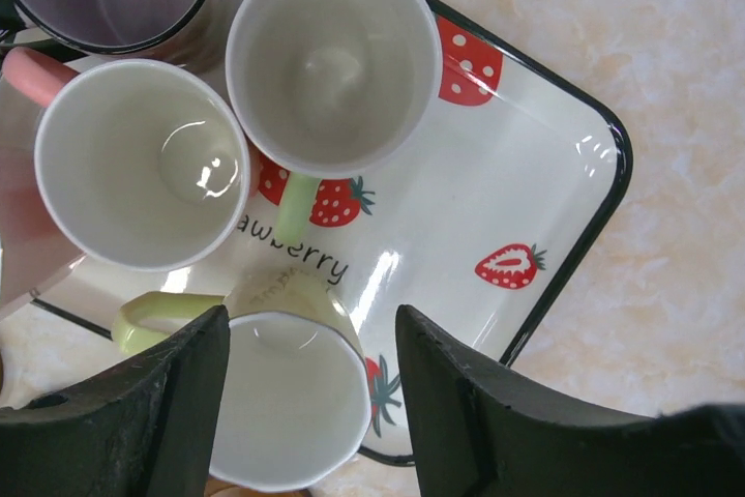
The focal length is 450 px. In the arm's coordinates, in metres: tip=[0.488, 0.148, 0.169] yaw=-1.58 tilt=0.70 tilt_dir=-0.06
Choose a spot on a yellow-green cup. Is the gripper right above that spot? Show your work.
Yellow-green cup: at (291, 414)
Going straight down, the gripper lands at: (306, 247)
Offset right in the picture ≈ -0.008 m
Offset up in the picture ≈ -0.072 m
Picture right, in the arm's axes = (cos(yaw), sin(yaw)) = (cos(-1.58), sin(-1.58)) = (-0.009, -1.000)
Picture up, in the arm's axes = (-sin(yaw), cos(yaw)) = (1.000, -0.009)
Move = offset right × picture right + offset up × picture up = -0.008 × (-0.009, -1.000) + (-0.072) × (1.000, -0.009) = (-0.072, 0.009) m
Target = tip + move = (0.488, 0.148) + (-0.072, 0.009) = (0.416, 0.157) m
Distance to move = √((-0.072)² + 0.009²) = 0.073 m
Lined up (within 0.02 m)? 0.073 ≥ 0.02, so no
